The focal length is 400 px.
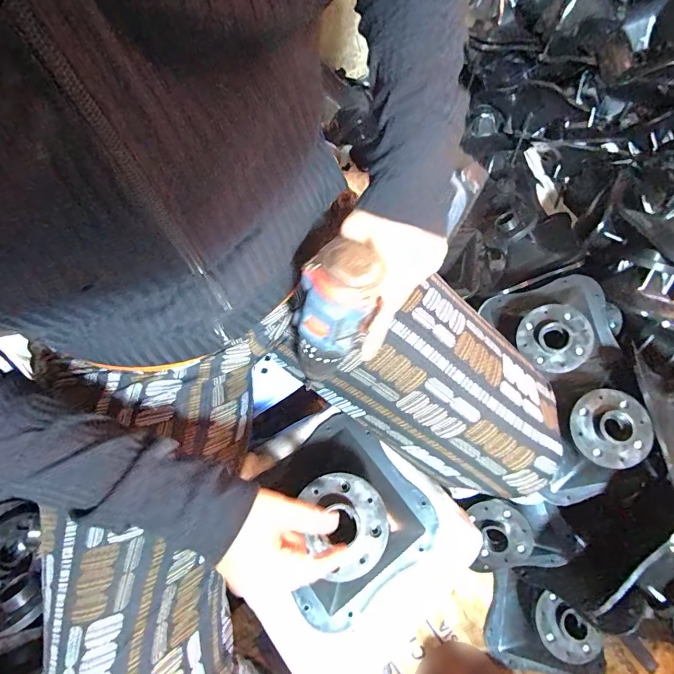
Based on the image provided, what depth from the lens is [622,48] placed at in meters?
0.86

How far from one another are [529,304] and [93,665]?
68.4cm

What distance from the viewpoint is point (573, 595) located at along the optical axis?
0.59 m

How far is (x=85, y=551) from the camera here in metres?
0.35

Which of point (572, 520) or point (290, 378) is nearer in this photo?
point (290, 378)

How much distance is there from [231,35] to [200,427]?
339 millimetres

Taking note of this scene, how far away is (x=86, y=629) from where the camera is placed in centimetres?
33.0

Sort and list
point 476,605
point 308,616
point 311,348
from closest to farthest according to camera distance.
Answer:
point 311,348
point 308,616
point 476,605

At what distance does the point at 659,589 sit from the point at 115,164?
0.70 meters

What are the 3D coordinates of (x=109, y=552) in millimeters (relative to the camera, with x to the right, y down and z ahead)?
(-199, 188, 347)

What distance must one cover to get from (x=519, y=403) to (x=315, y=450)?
237 millimetres

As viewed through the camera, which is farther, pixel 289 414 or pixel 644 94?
pixel 644 94

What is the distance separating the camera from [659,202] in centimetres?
90.1

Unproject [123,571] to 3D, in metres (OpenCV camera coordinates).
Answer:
(-0.186, 0.204, 0.346)

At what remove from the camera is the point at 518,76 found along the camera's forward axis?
0.90 m

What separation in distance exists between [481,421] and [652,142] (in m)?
0.92

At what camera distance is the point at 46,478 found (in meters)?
0.29

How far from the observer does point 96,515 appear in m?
0.29

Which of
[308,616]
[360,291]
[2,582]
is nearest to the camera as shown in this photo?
[360,291]

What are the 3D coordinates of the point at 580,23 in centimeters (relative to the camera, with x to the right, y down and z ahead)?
(49.0, -63.0, 79.9)

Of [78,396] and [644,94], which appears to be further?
[644,94]

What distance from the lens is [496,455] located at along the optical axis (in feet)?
1.28

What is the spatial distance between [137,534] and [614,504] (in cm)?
62.4
